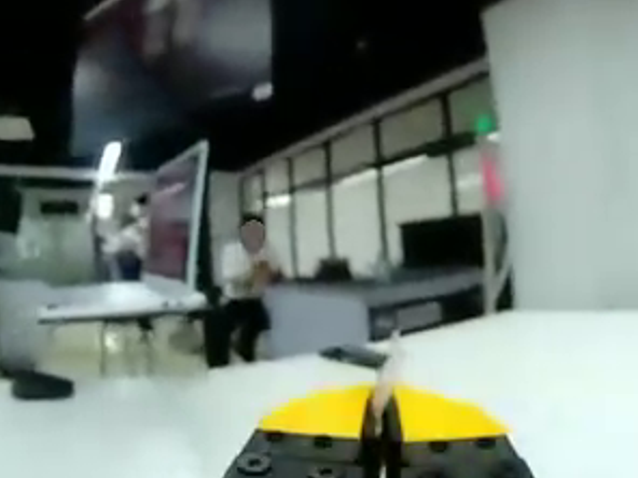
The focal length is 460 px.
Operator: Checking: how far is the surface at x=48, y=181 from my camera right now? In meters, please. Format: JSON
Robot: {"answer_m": 4.792}
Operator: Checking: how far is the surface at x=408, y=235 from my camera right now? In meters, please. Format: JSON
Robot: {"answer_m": 3.385}
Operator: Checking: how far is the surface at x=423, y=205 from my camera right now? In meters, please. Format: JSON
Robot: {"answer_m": 4.243}
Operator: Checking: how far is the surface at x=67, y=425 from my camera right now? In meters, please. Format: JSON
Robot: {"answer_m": 0.454}
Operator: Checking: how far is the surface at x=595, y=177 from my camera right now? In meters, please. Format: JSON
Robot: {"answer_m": 2.315}
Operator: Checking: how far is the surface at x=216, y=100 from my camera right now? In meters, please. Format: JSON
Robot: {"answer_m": 0.683}
